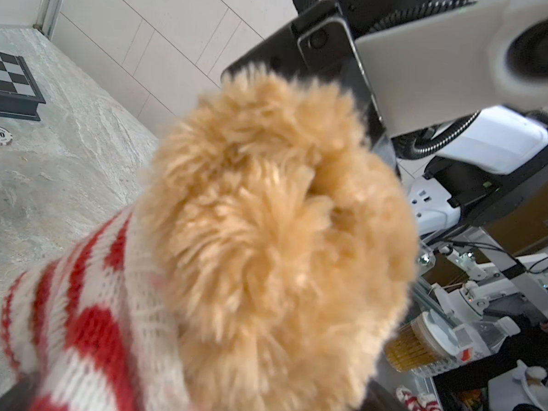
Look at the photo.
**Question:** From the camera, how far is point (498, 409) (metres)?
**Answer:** 1.30

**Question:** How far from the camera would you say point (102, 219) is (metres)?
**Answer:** 0.44

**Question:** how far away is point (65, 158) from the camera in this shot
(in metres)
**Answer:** 0.46

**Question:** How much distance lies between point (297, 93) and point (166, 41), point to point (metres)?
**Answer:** 0.77

